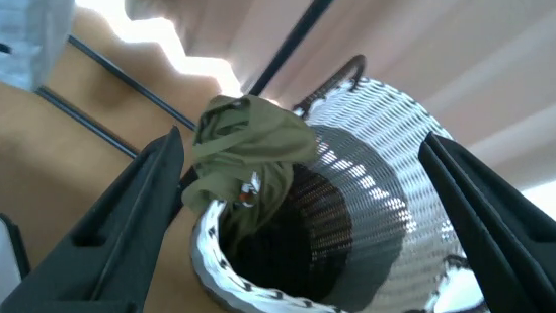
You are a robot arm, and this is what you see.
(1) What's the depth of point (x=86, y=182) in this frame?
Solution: 68.5 cm.
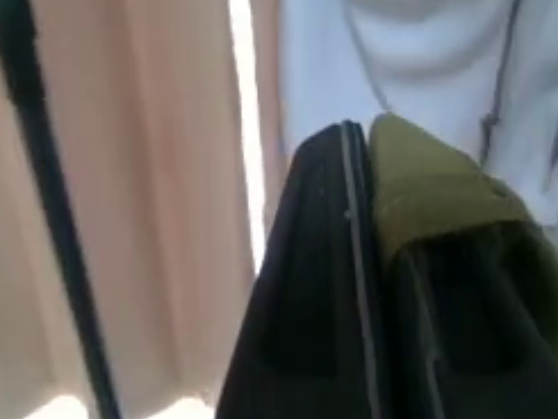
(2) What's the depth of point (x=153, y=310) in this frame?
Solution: 105.0 cm.
